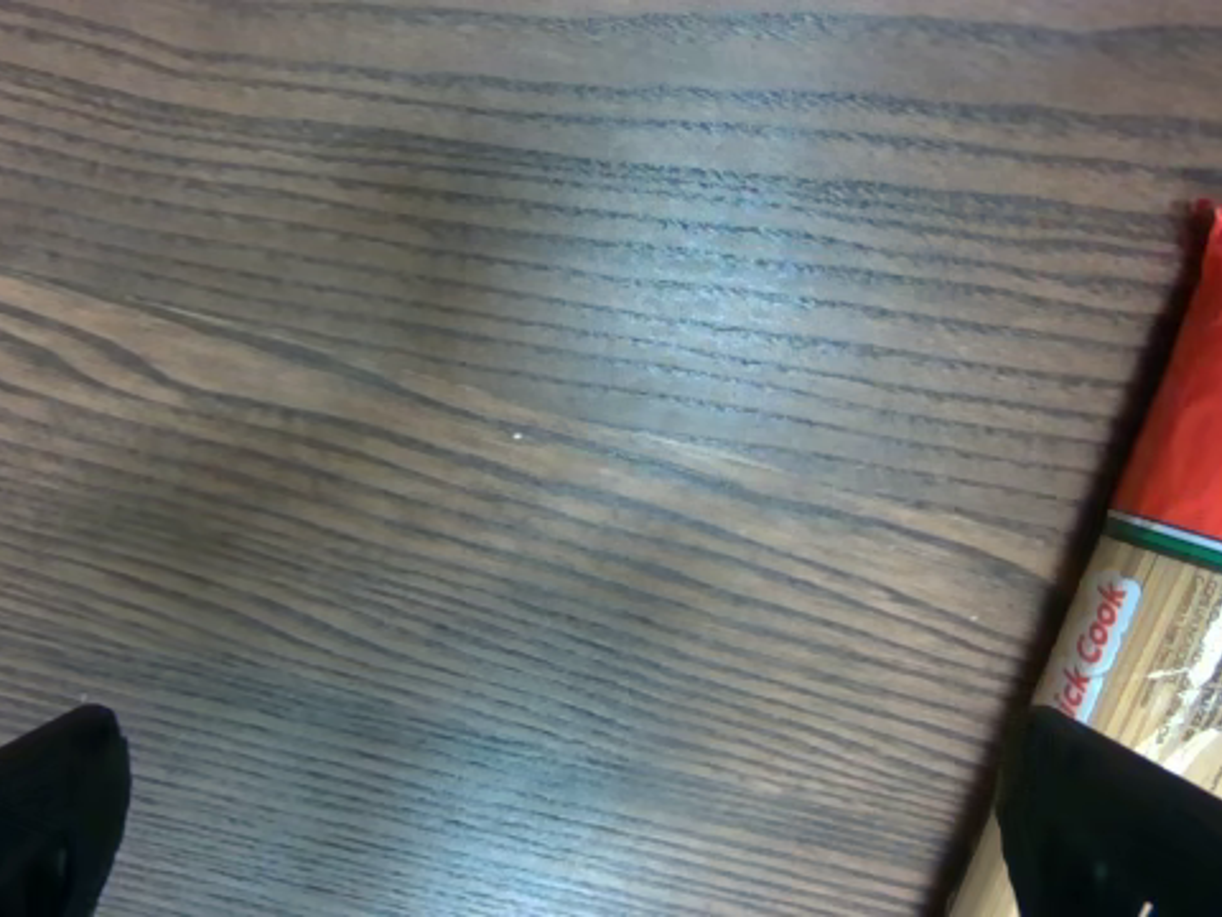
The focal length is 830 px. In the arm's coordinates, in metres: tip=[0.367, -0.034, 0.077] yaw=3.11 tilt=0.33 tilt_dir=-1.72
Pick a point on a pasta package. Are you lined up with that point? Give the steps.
Pasta package: at (1205, 658)
Spot straight below the gripper: (531, 565)
Error right in the image: about 0.137 m
Error up in the image: about -0.014 m
Image right, in the arm's axes = (cos(yaw), sin(yaw)) = (cos(3.11), sin(3.11)) = (-1.000, 0.032)
Image up, in the arm's axes = (-sin(yaw), cos(yaw)) = (-0.032, -1.000)
Move = error right * image right + error up * image up = 0.137 * (-1.000, 0.032) + (-0.014) * (-0.032, -1.000) = (-0.137, 0.018) m
Target = tip + move = (0.367, -0.034) + (-0.137, 0.018) = (0.230, -0.016) m
Distance to move = sqrt((-0.137)^2 + 0.018^2) = 0.138 m
Lined up (within 0.02 m)? 0.138 >= 0.02, so no
